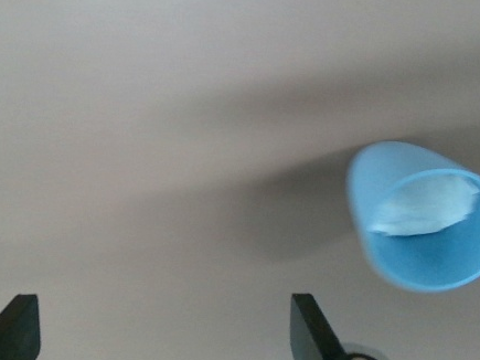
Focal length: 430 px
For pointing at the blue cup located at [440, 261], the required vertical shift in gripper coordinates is down.
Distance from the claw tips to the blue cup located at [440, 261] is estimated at 21.1 centimeters.
